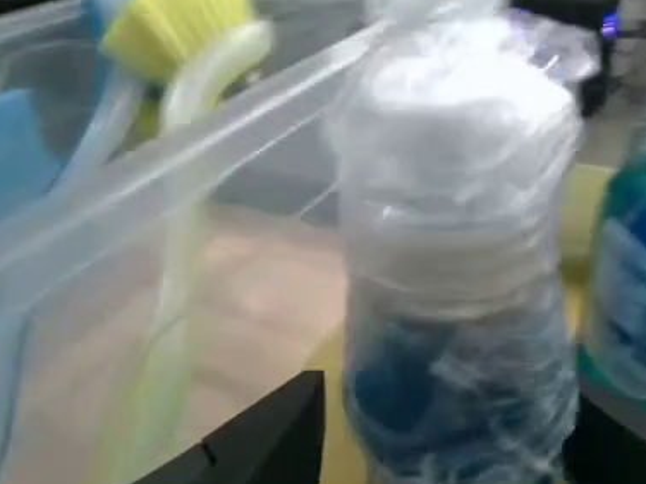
What is the current distance between the fingertips and the small blue-liquid bottle at (463, 330)? approx 1.4 inches
